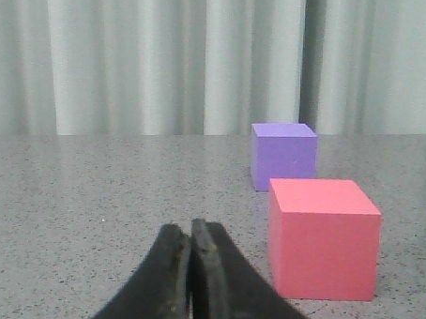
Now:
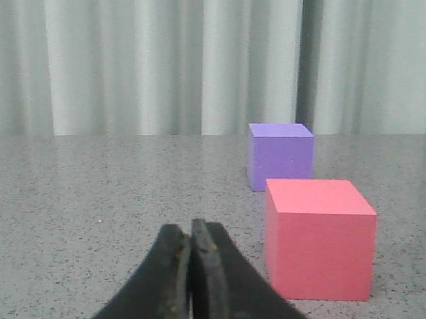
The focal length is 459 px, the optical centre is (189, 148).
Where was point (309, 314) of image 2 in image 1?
[312, 314]
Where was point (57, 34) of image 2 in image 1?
[61, 34]
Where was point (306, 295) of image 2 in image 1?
[310, 294]
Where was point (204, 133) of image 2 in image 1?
[206, 133]
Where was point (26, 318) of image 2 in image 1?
[31, 317]
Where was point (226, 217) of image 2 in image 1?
[229, 216]
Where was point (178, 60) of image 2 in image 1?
[181, 60]
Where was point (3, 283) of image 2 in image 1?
[7, 282]
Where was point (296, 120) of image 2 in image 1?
[300, 120]
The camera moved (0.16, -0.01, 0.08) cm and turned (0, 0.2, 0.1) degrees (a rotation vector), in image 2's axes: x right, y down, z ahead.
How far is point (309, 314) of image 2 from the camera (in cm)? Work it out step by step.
Same point in image 1: (312, 314)
Lens distortion: small
Corrected for the turn = (312, 314) rotated by (0, -0.2, -0.1) degrees = (311, 314)
Parallax in x = 311 - 309 = 2 px, too small to triangulate
Estimated depth ≈ 28.2 cm
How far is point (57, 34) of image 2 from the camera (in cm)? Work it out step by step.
Same point in image 1: (61, 34)
Lens distortion: small
Corrected for the turn = (61, 34) rotated by (0, -0.2, -0.1) degrees = (59, 34)
Parallax in x = 59 - 57 = 2 px, too small to triangulate
Estimated depth ≈ 67.6 cm
